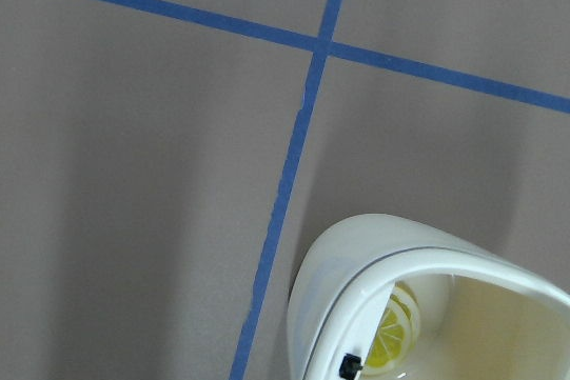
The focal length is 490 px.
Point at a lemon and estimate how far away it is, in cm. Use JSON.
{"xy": [397, 331], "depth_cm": 33.6}
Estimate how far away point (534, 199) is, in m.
0.34
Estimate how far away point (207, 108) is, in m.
0.35
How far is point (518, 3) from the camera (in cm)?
33.4
